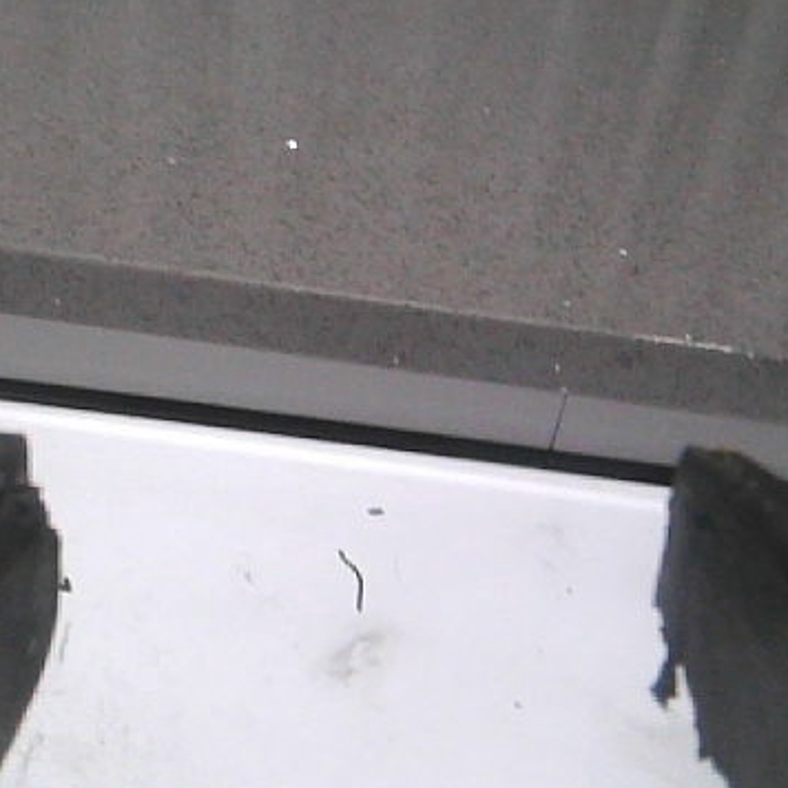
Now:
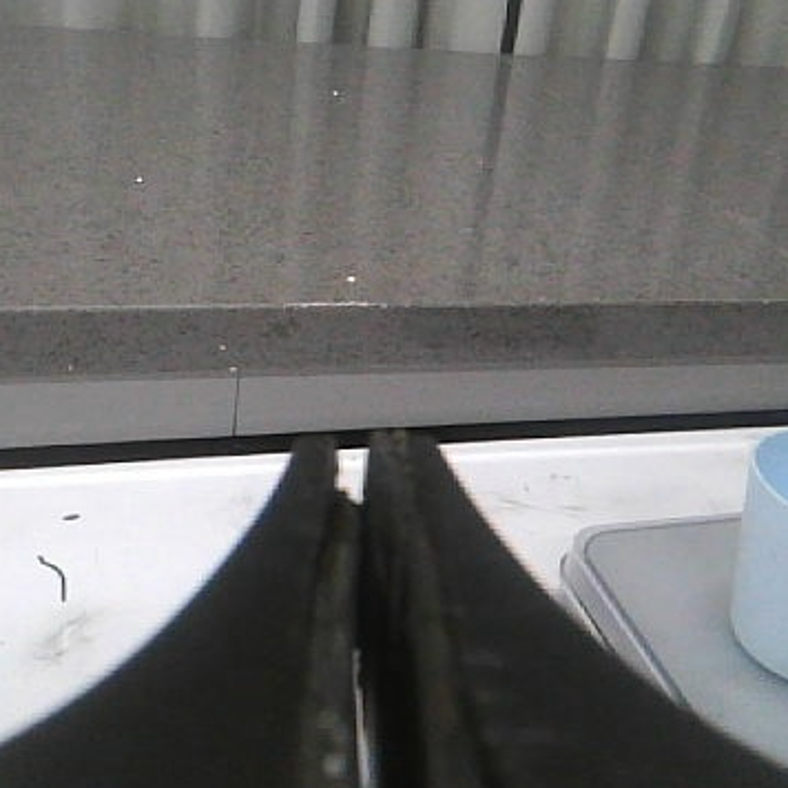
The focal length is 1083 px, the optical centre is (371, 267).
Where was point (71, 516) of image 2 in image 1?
[375, 511]
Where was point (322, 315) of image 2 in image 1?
[673, 351]
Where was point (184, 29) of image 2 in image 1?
out of view
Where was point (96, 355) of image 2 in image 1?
[423, 352]
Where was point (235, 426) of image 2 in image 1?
[553, 440]
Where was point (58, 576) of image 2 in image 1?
[357, 579]
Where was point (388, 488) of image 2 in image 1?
on the gripper
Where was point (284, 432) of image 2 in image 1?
[605, 457]
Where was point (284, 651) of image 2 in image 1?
on the gripper
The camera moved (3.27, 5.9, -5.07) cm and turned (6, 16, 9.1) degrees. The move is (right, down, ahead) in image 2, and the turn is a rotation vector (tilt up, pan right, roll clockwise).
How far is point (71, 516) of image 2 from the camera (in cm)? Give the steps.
Match in image 1: (375, 511)
Lens distortion: small
Corrected for the turn = (375, 511) rotated by (-6, -16, -9.1) degrees = (113, 666)
Shift in y = 666 − 516 = 150 px
Pixels from centre = 666 − 267 = 399 px
Depth = (focal length × move down − pixels from centre × move ahead) ÷ shift = (1083 × 5.9 − 399 × (-5.07)) ÷ 150 = (6389.7 − (-2022.93)) ÷ 150 = 8412.63 ÷ 150 = 56.1 cm
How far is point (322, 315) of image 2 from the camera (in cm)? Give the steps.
Match in image 1: (673, 351)
Lens distortion: small
Corrected for the turn = (673, 351) rotated by (-6, -16, -9.1) degrees = (384, 437)
Shift in y = 437 − 315 = 122 px
Pixels from centre = 437 − 267 = 170 px
Depth = (focal length × move down − pixels from centre × move ahead) ÷ shift = (1083 × 5.9 − 170 × (-5.07)) ÷ 122 = (6389.7 − (-861.9)) ÷ 122 = 7251.6 ÷ 122 = 59.4 cm
